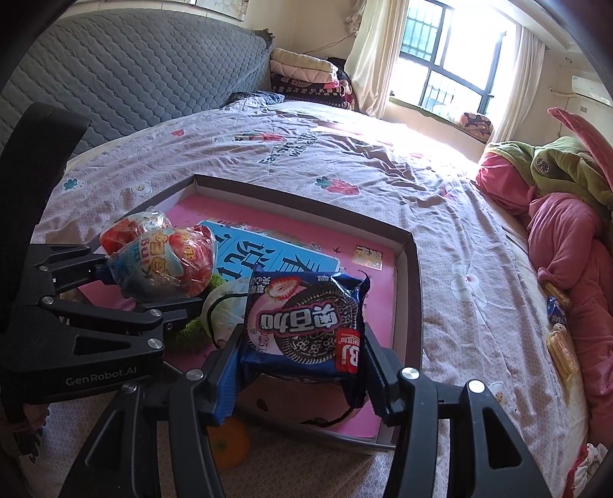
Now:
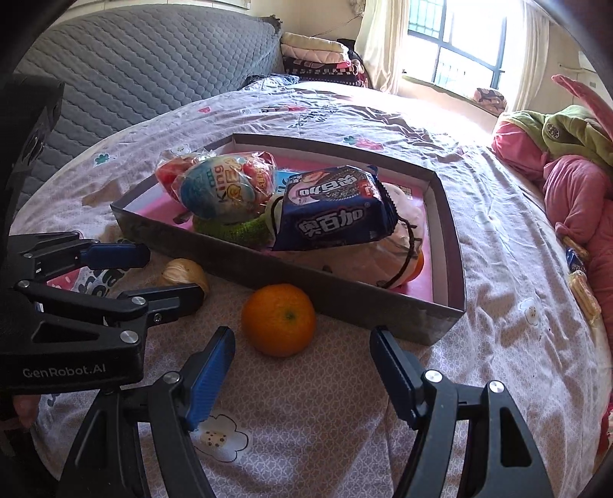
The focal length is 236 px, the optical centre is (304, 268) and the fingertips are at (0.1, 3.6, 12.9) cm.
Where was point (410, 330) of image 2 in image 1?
[352, 451]
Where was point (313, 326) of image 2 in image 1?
[249, 441]
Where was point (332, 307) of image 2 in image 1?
[267, 428]
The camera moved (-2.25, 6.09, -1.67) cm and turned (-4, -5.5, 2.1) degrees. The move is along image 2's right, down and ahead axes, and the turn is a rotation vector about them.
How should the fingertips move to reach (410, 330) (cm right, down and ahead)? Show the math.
Same point in image 1: (352, 451)
Lens distortion: too large to triangulate
Estimated depth ≈ 12.6 cm
Right of the camera ≈ 6.3 cm
Down from the camera ≈ 3.7 cm
Offset = (right, down, depth) − fingertips = (6.3, 3.7, 12.6) − (0.1, 3.6, 12.9) = (6.2, 0.1, -0.3) cm
Between the fingers? no
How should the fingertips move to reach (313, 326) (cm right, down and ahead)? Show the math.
Same point in image 1: (249, 441)
Lens distortion: too large to triangulate
Estimated depth ≈ 12.2 cm
Right of the camera = (x − centre x) × depth / focal length = (313 − 304) × 12.2 / 236 = 0.5 cm
Down from the camera = (y − centre y) × depth / focal length = (326 − 268) × 12.2 / 236 = 3.0 cm
Offset = (right, down, depth) − fingertips = (0.5, 3.0, 12.2) − (0.1, 3.6, 12.9) = (0.4, -0.6, -0.7) cm
Between the fingers? yes
